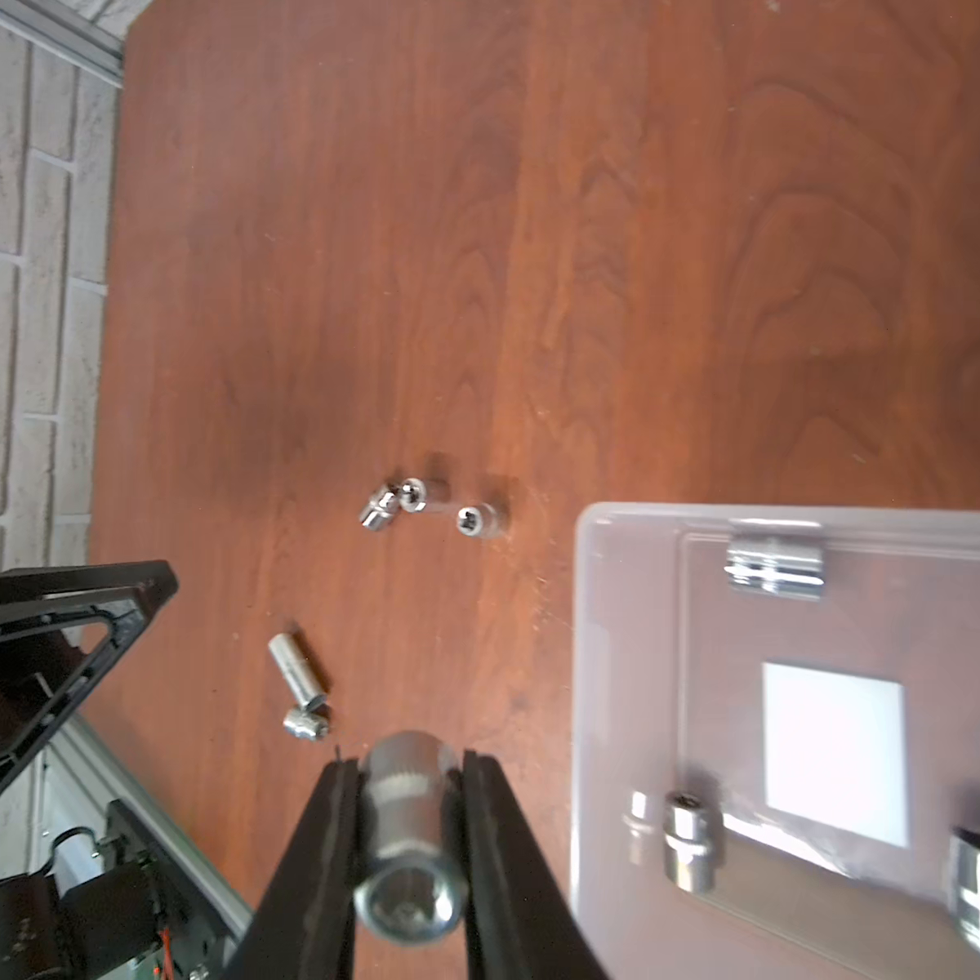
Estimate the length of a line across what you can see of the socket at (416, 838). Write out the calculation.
Actual span ~ 1.4 cm
Edges: (361, 834), (458, 842)
Span in pixels = sqrt((458 - 361)**2 + (842 - 834)**2) = 97 px
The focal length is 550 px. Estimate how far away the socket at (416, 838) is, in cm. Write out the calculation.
Distance from the camera = focal length * actual span / span in pixels = 550 * 1.4 / 97 = 7.9 cm
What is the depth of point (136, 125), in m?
0.553
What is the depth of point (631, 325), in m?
0.223
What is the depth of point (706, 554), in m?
0.201
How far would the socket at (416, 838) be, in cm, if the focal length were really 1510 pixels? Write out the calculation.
Distance from the camera = focal length * actual span / span in pixels = 1510 * 1.4 / 97 = 21.8 cm
